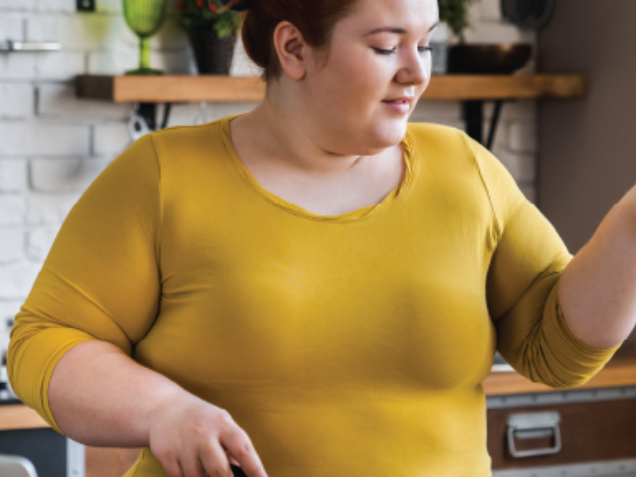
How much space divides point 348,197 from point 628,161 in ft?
5.08

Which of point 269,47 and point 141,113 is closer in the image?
point 269,47

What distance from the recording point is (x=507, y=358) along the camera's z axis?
1262 millimetres

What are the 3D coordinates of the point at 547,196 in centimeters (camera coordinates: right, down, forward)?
(58, -11, 293)

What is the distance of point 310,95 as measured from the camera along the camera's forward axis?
112 centimetres

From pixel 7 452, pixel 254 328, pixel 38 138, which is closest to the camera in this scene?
pixel 254 328

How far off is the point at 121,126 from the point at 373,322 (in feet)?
5.42

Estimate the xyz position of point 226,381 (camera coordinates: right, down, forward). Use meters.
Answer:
(-0.09, 0.14, 1.11)

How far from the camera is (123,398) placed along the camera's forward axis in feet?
3.25

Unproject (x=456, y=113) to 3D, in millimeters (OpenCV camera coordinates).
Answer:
(347, -314, 2902)

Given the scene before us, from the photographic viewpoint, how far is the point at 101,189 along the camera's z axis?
112 centimetres

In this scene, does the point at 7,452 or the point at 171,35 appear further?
the point at 171,35

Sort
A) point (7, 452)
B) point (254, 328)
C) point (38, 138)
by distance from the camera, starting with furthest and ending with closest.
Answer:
point (38, 138) > point (7, 452) > point (254, 328)

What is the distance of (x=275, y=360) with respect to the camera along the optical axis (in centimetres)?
109

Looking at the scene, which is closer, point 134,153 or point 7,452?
point 134,153

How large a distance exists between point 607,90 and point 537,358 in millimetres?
1573

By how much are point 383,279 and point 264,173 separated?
0.16 metres

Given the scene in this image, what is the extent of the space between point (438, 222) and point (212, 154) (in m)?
0.23

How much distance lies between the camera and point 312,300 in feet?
3.59

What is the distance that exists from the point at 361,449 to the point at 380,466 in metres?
0.03

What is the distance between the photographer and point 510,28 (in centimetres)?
292

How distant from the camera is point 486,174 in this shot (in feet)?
3.95

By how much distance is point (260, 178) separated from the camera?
1.15m
